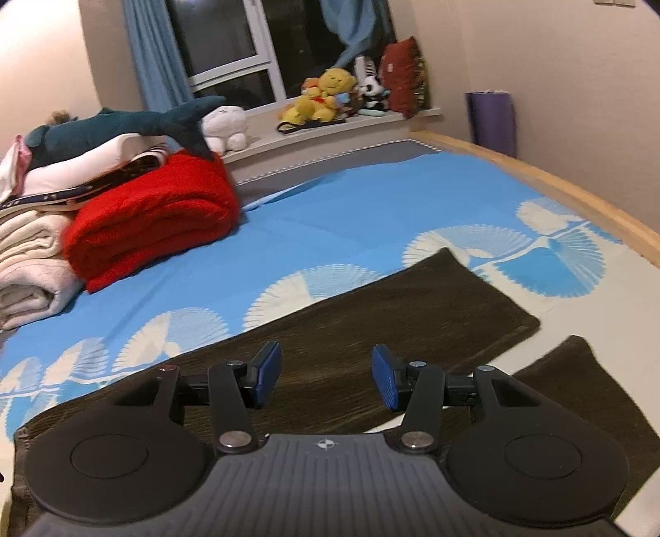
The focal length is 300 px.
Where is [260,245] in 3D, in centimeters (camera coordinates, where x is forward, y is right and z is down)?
(79.0, -17.0, -8.7)

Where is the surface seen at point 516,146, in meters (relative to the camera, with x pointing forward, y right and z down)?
(1.104, 0.852, -0.596)

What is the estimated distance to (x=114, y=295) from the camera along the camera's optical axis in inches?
30.19

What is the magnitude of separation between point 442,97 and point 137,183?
4.424 ft

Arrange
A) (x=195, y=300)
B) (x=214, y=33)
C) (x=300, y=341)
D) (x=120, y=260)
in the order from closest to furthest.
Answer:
1. (x=300, y=341)
2. (x=195, y=300)
3. (x=120, y=260)
4. (x=214, y=33)

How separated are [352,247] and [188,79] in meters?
1.92

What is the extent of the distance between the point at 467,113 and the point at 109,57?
1826 millimetres

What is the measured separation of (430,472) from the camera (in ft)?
0.15

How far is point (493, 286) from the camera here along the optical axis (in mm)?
466

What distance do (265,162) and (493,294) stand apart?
1.14m

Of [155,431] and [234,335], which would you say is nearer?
[155,431]

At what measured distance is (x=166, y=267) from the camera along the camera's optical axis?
2.710 feet

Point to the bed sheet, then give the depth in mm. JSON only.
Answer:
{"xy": [330, 231], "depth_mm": 758}

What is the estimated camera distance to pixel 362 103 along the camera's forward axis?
4.651ft

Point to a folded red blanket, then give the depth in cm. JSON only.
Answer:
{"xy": [152, 227], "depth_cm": 79.2}

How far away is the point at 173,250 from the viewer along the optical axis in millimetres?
865

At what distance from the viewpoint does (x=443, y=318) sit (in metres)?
0.44

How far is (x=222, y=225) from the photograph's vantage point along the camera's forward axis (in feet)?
2.85

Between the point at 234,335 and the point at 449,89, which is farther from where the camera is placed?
the point at 449,89

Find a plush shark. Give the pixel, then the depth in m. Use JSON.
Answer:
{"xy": [123, 128], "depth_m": 0.797}
